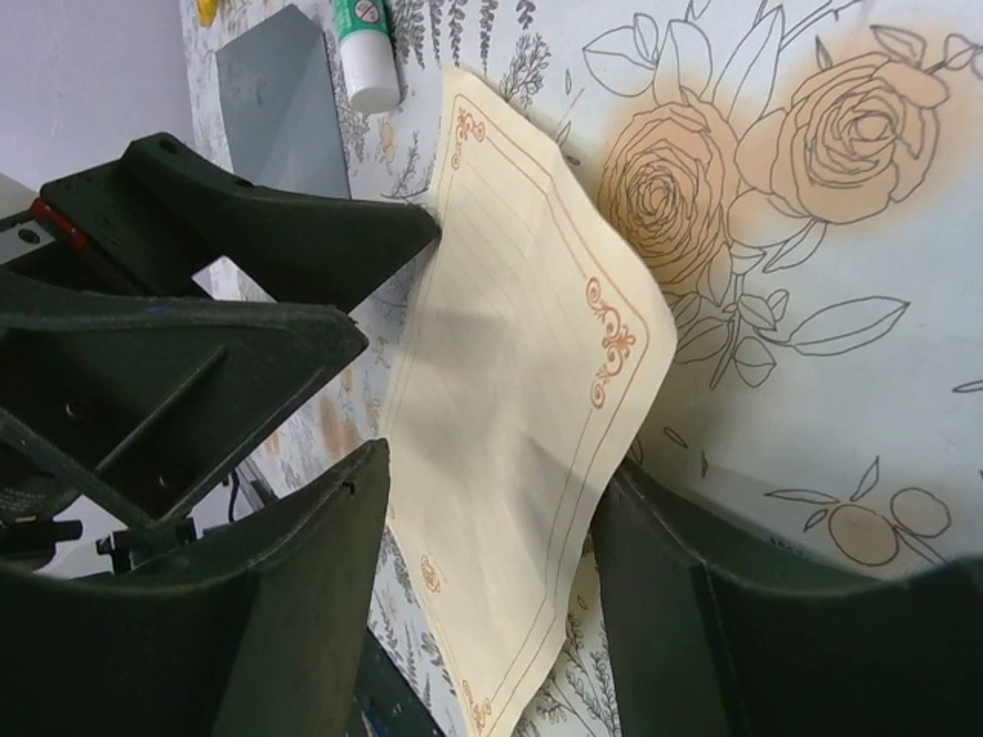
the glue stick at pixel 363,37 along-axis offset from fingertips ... 15.6 cm
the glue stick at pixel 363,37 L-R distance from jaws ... left: 4.7 cm
